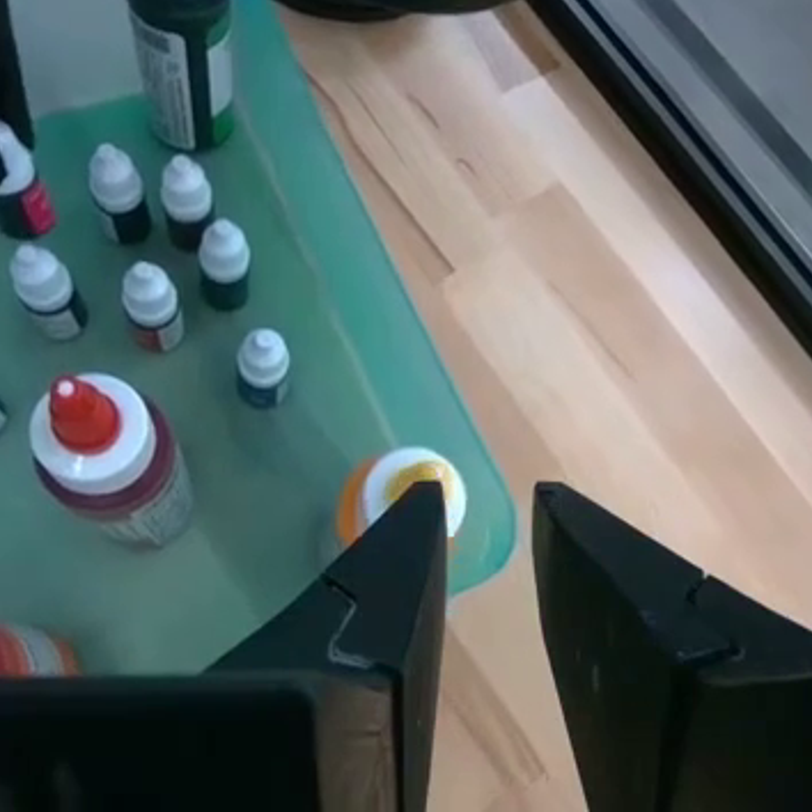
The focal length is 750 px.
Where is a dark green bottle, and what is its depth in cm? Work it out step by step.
Position in the image: (189, 21)
Opposite edges: (141, 69), (230, 66)
Span in pixels = sqrt((230 - 141)^2 + (69 - 66)^2) = 89 px
True span ≈ 3.2 cm
Depth = focal length * true span / span in pixels = 750 * 3.2 / 89 = 27.0 cm
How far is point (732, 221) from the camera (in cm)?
35.3
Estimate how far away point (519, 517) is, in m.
0.295
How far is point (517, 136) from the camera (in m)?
0.357
